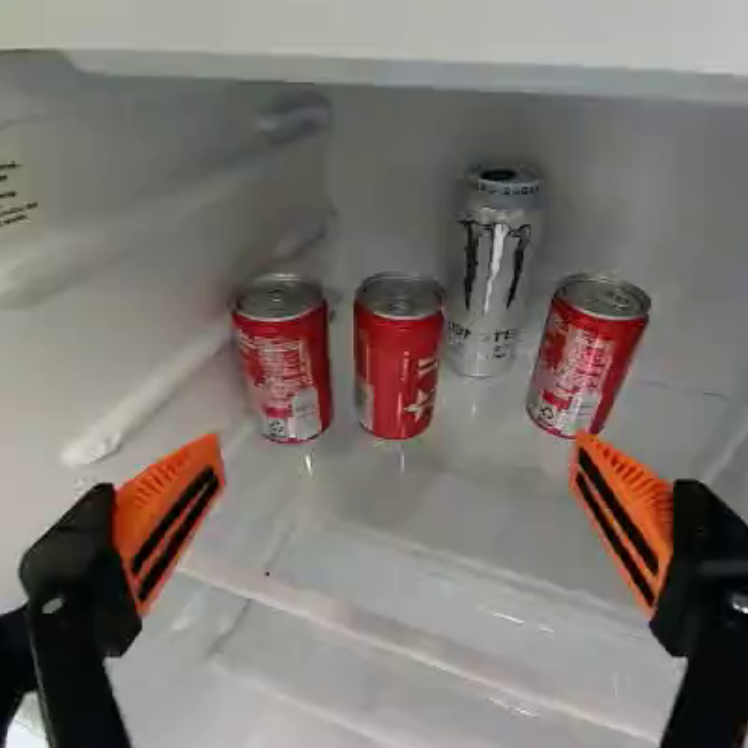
| the ledge depth | 8.2 cm |
| approx. length of the lone red can at (x=586, y=361) | 11.1 cm |
| measured depth of the lone red can at (x=586, y=361) | 27.4 cm |
